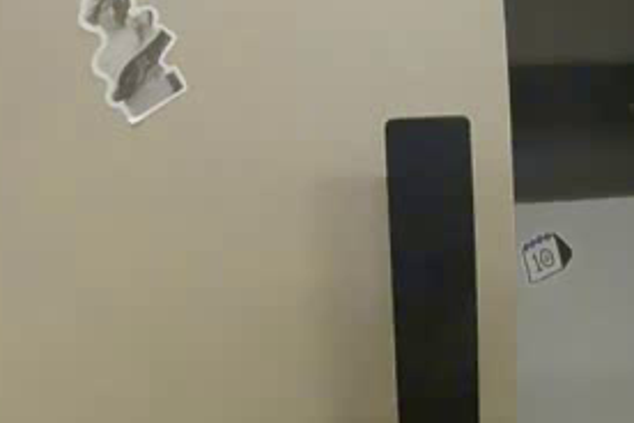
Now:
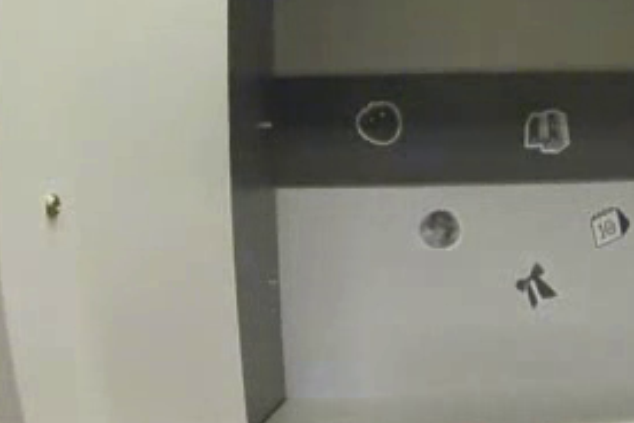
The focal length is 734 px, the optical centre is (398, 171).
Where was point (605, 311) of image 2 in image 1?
[548, 358]
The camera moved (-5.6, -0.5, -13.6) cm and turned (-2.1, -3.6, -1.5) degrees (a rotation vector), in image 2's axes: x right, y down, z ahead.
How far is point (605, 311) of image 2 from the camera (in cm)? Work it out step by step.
Same point in image 1: (548, 358)
Lens distortion: too large to triangulate
Depth by eye: about 71.9 cm
